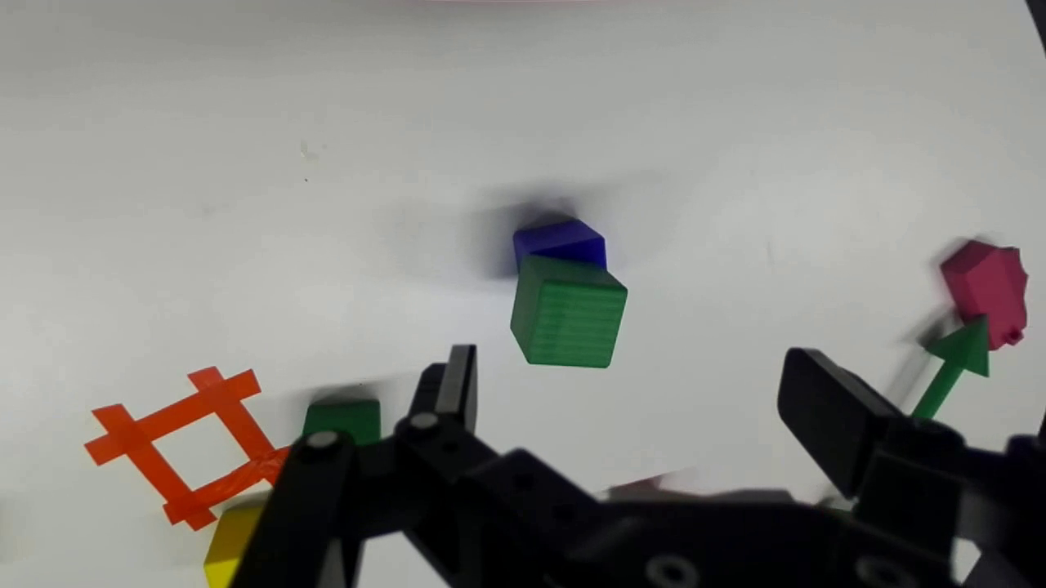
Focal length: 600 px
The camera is 375 mm above the table.
